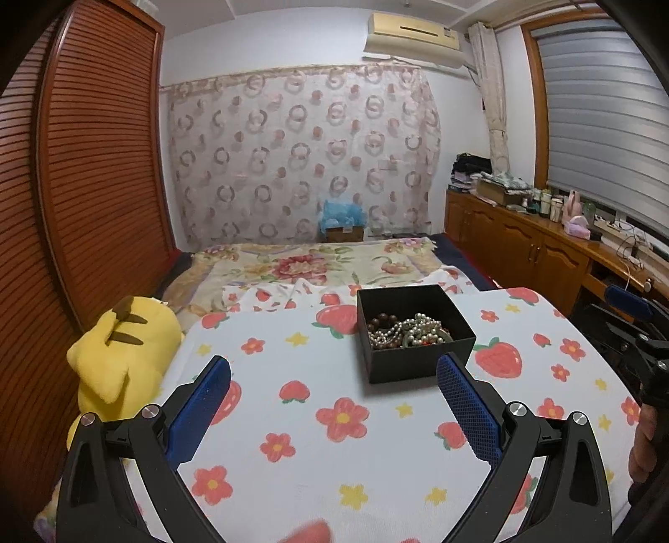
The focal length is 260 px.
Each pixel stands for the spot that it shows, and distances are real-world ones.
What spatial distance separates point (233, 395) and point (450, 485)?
25.8 cm

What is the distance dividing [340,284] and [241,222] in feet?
4.500

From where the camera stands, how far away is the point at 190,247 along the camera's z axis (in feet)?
6.843

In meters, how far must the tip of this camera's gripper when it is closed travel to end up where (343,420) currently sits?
0.158

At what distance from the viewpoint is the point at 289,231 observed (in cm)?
215.3

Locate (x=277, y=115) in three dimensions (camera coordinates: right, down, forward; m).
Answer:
(-0.446, -1.343, 1.685)

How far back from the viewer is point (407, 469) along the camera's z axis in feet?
0.614

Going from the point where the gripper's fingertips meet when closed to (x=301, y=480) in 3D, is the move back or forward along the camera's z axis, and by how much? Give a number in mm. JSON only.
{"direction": "forward", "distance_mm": 53}

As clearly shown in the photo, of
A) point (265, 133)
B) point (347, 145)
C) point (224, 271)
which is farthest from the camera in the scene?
point (347, 145)

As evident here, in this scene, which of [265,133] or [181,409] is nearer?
[181,409]

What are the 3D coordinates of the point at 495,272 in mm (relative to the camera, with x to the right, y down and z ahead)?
(1155, -84, 1585)

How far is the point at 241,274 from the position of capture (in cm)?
117.3

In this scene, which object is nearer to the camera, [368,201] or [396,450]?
[396,450]

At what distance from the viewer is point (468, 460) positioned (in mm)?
182

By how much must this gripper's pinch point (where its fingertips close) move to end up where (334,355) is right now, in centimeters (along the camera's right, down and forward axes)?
(0.1, 6.0, 20.3)

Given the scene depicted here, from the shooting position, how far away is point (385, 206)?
2.129 m

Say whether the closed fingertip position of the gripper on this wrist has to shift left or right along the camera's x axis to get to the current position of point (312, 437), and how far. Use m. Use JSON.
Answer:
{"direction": "left", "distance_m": 0.022}

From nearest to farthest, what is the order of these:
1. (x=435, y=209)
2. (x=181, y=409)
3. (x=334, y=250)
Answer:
(x=181, y=409) → (x=334, y=250) → (x=435, y=209)

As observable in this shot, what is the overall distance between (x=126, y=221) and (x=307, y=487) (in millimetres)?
1068

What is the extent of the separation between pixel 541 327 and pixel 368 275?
0.864 metres

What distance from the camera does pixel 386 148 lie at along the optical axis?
190.0cm

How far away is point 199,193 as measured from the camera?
6.159 ft

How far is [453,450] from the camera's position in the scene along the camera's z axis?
196mm

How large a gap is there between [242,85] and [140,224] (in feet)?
4.923

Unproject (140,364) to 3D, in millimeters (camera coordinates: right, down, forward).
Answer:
(-436, 181, 436)

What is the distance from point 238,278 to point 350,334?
89.4 cm

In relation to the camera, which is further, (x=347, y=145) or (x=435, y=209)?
(x=435, y=209)
